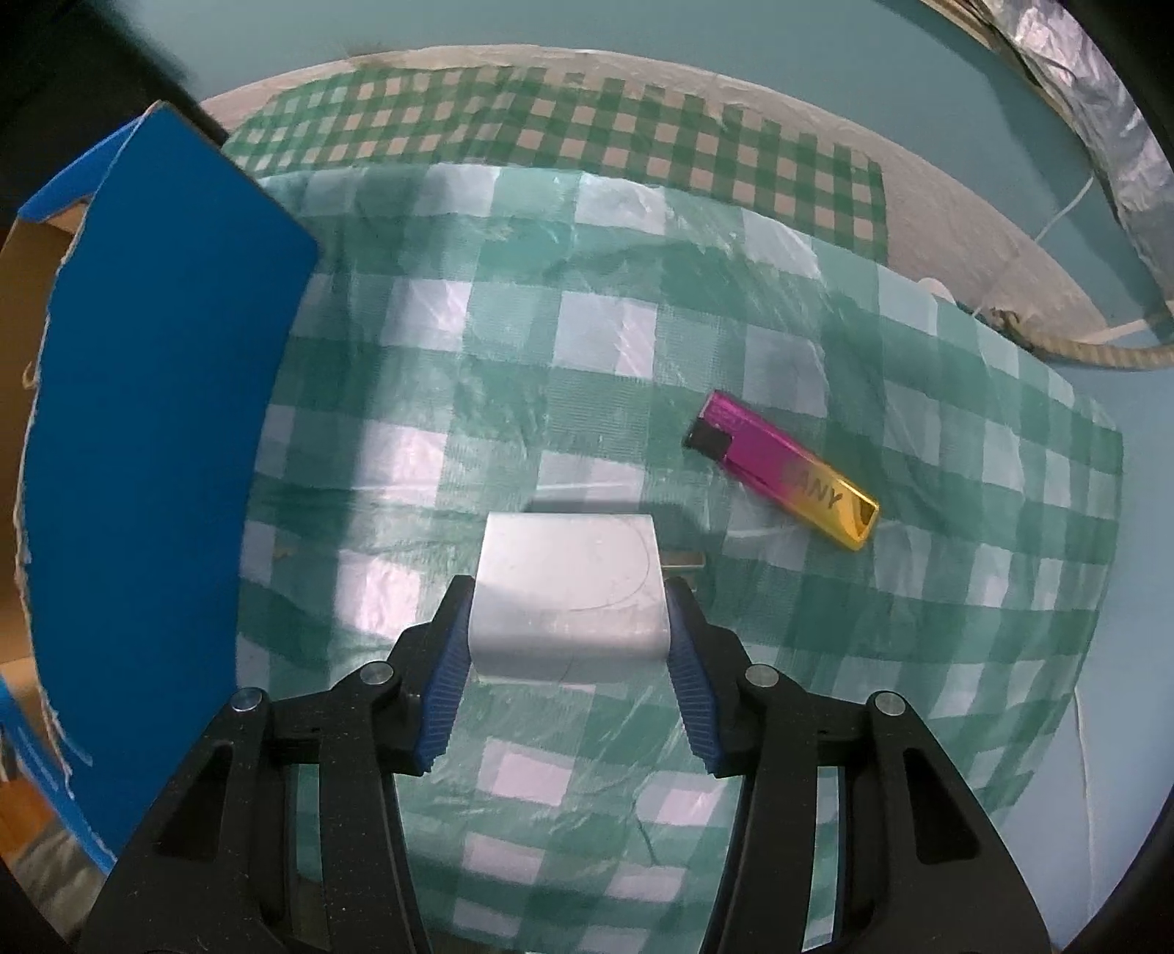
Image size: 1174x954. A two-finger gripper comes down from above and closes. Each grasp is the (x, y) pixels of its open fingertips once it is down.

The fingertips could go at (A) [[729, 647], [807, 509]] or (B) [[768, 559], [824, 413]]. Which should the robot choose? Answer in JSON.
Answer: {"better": "B", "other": "finger_hits_object"}

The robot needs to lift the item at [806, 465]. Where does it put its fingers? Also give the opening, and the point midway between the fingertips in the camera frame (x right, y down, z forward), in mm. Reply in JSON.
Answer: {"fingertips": [[756, 531], [810, 423]], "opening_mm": 45, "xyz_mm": [78, 1, 150]}

